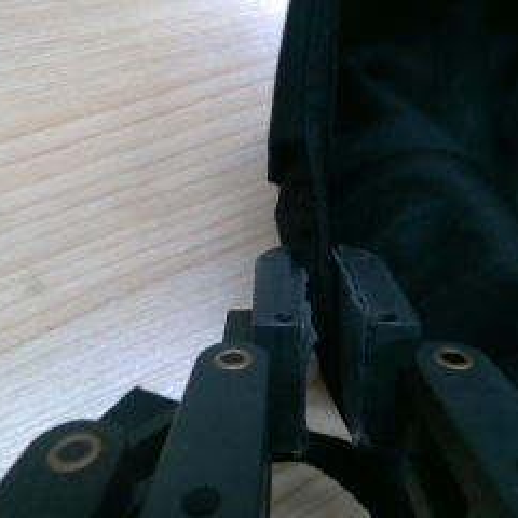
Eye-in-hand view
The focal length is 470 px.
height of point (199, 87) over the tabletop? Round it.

Approx. 0 centimeters

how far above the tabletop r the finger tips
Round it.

Approx. 3 centimeters

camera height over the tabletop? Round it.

Approx. 13 centimeters

